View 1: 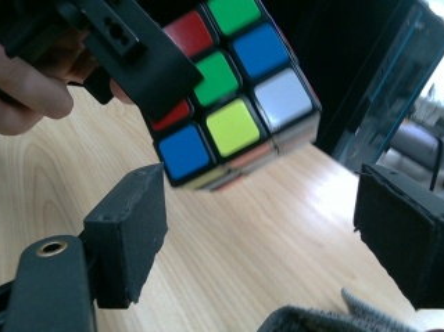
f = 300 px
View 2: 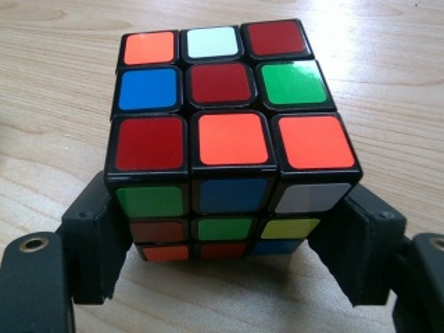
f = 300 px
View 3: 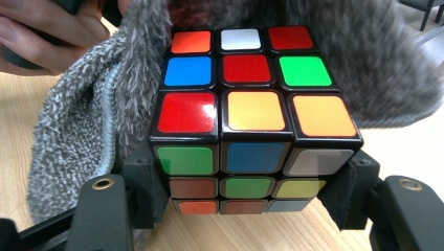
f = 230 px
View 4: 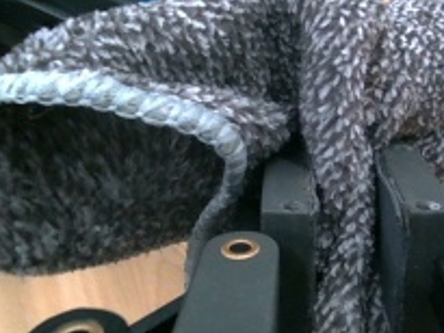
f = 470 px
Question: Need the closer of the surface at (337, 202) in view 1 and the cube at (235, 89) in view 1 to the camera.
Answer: The cube at (235, 89) in view 1.

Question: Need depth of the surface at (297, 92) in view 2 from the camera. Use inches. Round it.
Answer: Roughly 3in.

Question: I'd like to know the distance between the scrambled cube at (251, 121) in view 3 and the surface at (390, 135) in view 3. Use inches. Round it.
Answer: Roughly 11in.

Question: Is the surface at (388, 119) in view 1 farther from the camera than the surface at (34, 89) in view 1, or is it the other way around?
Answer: The surface at (388, 119) in view 1.

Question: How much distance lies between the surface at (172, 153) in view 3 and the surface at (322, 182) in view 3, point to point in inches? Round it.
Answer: Roughly 2in.

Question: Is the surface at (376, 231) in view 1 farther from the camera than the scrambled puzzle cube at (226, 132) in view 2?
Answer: Yes.

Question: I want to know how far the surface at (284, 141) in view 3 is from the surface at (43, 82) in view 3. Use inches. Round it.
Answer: Roughly 12in.

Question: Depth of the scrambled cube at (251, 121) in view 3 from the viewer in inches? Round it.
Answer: Roughly 3in.

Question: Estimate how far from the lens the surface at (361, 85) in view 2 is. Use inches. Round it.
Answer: Roughly 6in.

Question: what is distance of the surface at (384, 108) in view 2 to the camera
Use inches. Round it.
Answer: Roughly 6in.

